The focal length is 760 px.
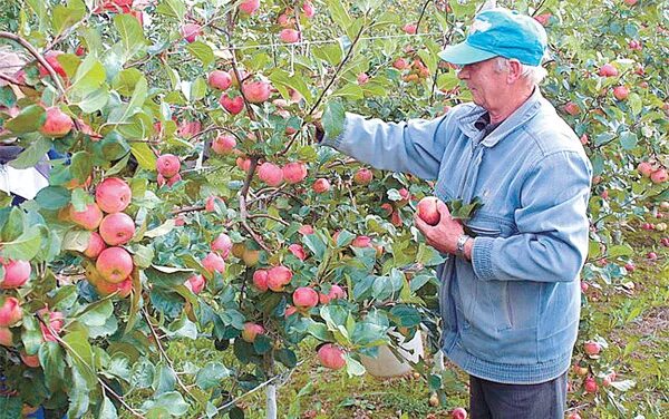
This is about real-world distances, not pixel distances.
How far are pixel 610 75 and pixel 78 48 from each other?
1701mm

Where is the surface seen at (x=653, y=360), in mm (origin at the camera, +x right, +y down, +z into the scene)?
(1478, 699, 3535)

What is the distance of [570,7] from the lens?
3.44 m

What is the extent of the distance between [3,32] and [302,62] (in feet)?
2.92

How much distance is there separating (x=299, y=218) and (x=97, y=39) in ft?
3.09

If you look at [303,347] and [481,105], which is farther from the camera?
[303,347]

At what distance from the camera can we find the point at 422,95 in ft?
8.48

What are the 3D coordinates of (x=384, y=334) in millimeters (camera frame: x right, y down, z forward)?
(99, 250, 1524)

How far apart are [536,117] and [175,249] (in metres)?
0.97

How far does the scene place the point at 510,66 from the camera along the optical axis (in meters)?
1.83

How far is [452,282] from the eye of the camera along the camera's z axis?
2.03m

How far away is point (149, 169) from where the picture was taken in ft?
3.82

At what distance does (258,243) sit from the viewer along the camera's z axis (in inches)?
70.8

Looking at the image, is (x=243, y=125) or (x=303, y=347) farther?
(x=303, y=347)

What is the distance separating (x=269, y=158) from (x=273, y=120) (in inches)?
3.7

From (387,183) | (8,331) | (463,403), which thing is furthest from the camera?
(463,403)

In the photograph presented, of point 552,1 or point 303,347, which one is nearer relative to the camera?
point 552,1

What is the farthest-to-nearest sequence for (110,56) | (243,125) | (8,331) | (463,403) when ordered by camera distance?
(463,403), (243,125), (110,56), (8,331)

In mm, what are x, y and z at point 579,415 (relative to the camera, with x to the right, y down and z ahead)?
(981, 824, 3061)

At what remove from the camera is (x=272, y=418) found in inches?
93.7

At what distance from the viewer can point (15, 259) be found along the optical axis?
0.96 metres

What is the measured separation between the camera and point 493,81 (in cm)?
185

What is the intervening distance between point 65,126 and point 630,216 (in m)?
2.45
